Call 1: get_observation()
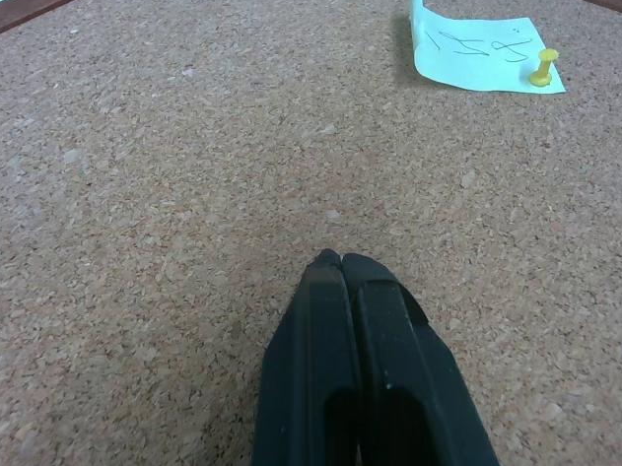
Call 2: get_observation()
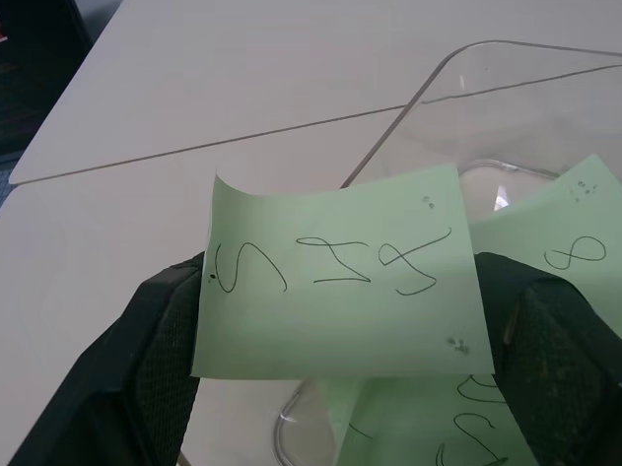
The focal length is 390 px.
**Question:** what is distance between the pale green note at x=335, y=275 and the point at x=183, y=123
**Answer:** 8.9 in.

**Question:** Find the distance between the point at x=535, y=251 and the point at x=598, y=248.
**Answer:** 0.7 in.

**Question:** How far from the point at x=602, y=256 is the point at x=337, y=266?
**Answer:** 3.4 in.

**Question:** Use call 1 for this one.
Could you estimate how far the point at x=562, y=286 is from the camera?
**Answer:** 4.1 in.

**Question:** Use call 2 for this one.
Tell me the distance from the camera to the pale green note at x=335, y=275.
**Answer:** 3.5 in.

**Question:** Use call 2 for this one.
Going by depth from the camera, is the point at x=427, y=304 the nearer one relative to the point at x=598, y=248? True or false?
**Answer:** True.

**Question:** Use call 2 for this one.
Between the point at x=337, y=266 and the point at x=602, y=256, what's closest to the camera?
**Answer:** The point at x=337, y=266.

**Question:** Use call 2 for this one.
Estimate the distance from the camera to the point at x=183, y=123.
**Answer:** 10.7 in.

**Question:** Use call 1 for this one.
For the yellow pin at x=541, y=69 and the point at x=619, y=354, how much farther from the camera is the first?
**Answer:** 2.1 in.

